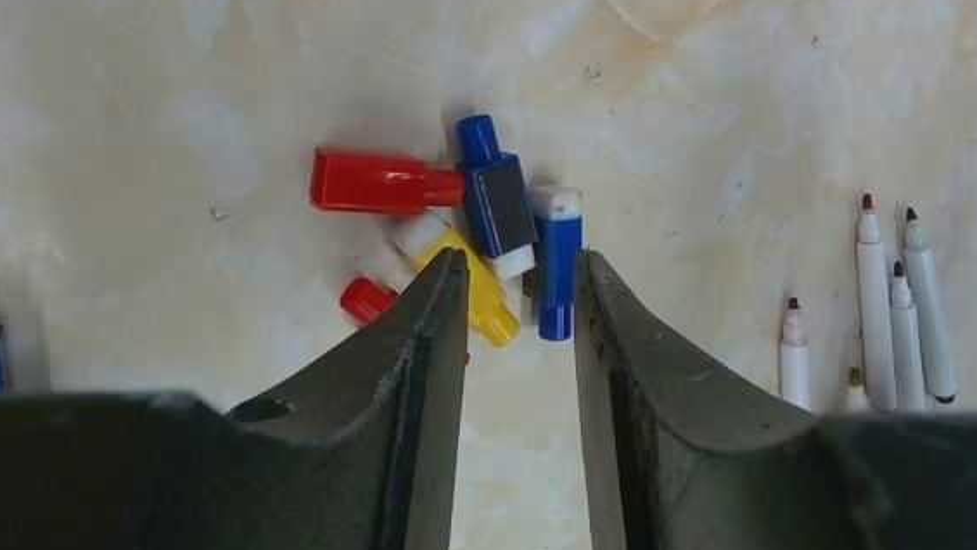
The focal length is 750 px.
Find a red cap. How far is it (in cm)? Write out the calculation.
Location: (367, 182)
Opposite edges: (313, 178), (463, 191)
Span in pixels = √((463 - 313)² + (191 - 178)²) = 151 px
True span ≈ 3.5 cm
Distance = focal length × true span / span in pixels = 750 × 3.5 / 151 = 17.4 cm
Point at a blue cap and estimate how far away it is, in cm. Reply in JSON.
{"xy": [472, 128], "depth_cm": 17.9}
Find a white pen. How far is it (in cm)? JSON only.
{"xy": [870, 241], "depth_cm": 26.0}
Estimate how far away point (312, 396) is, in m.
0.077
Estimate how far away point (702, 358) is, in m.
0.092
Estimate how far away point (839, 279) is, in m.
0.264
